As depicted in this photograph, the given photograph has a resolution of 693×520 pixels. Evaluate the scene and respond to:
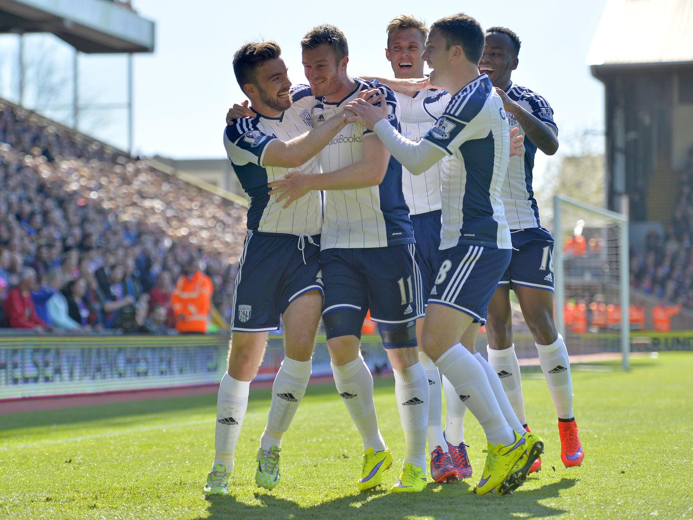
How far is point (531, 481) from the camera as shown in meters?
4.70

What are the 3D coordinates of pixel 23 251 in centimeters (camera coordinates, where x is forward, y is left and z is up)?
(1419, 512, 13)

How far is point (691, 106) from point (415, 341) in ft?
108

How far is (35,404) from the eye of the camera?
421 inches

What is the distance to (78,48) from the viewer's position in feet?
98.8

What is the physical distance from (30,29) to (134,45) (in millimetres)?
3522

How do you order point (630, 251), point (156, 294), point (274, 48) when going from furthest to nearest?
1. point (630, 251)
2. point (156, 294)
3. point (274, 48)

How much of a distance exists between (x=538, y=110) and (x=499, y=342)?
138 cm

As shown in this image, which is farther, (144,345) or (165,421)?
(144,345)

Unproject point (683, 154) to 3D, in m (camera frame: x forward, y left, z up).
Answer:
(34.16, -12.87, 4.01)

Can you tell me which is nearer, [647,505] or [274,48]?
[647,505]

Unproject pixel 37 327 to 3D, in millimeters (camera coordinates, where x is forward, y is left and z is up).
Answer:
(11742, 4053, -889)

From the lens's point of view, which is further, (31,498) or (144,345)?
(144,345)

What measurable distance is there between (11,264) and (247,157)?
9.52 metres

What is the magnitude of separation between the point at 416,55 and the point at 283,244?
62.1 inches

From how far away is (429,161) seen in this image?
418 centimetres

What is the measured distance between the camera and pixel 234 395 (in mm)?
4672

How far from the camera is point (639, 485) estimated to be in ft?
14.3

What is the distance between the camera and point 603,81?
35.2m

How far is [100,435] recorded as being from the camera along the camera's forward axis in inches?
291

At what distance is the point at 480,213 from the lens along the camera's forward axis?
170 inches

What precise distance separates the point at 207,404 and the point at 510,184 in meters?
6.51

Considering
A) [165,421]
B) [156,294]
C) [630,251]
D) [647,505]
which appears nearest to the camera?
[647,505]
